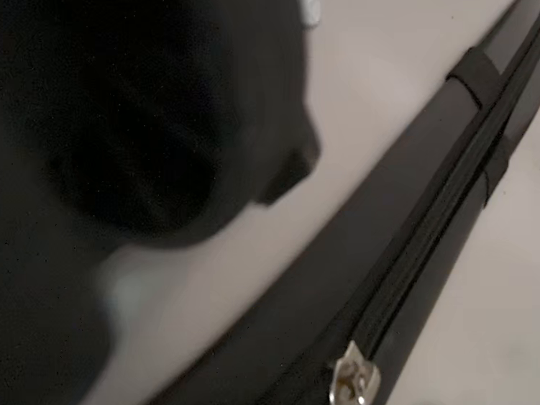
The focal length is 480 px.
What's the spatial distance between the point at (516, 250) and the point at (487, 165)?
a. 4.1 cm
b. 1.4 cm
c. 7.0 cm
d. 2.4 cm
=> a. 4.1 cm
is the point at (516, 250) nearer to camera compared to the point at (231, 391)
a. Yes
b. No
=> b. No
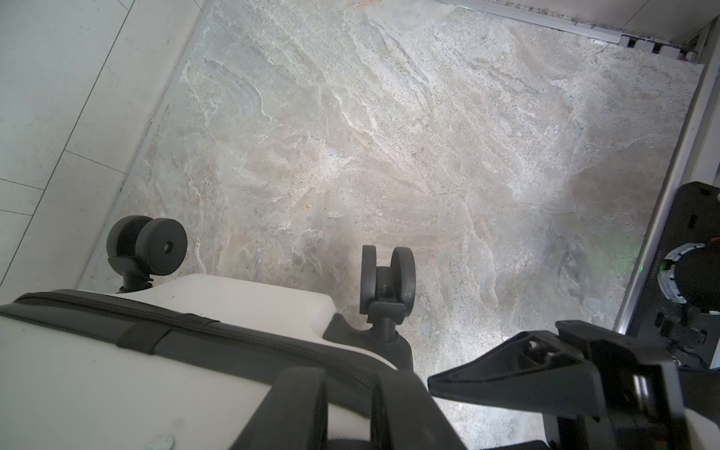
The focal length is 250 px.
What's the spatial distance between the point at (466, 211) and the point at (415, 358)?
a. 9.2 cm
b. 18.9 cm
c. 4.5 cm
=> b. 18.9 cm
